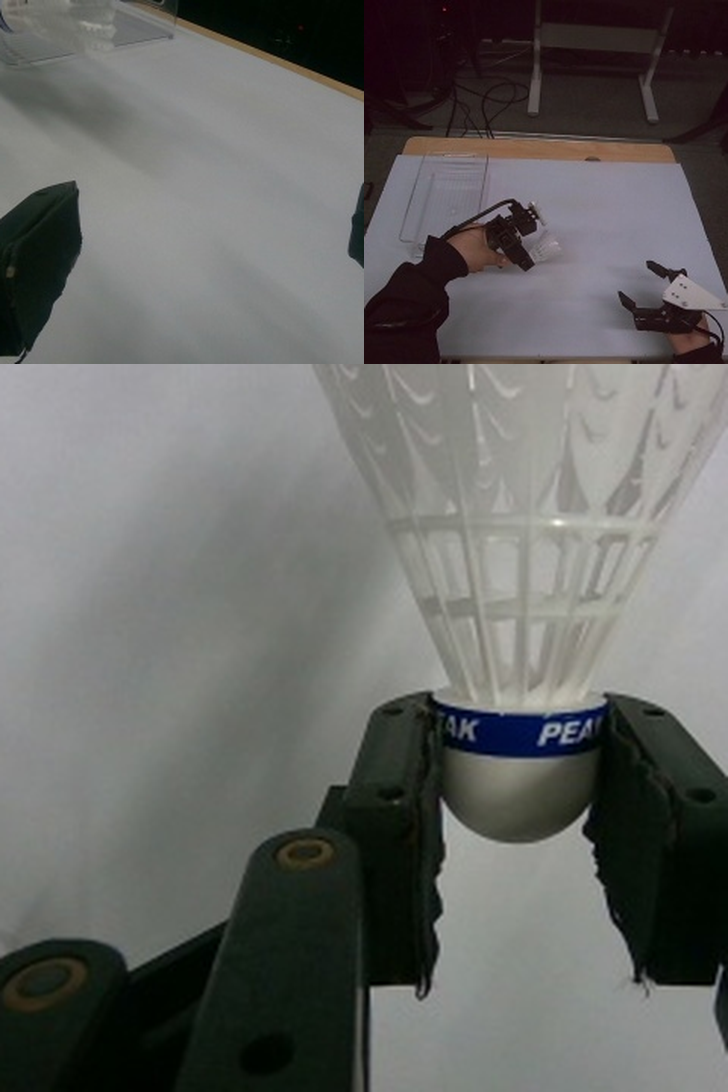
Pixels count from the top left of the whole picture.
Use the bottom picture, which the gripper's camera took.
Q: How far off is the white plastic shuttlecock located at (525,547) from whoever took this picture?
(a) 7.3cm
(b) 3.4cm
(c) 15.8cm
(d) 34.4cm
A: (a)
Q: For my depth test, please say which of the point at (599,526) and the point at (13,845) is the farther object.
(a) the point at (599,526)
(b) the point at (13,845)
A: (b)
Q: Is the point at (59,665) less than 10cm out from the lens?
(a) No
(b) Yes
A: (a)
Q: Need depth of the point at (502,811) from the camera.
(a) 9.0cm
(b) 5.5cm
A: (a)
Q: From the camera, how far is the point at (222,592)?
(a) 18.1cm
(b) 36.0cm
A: (a)
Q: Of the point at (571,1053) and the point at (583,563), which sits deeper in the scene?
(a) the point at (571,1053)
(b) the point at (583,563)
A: (a)
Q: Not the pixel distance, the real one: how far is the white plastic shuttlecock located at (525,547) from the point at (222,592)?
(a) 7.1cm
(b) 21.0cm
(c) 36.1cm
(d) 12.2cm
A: (d)
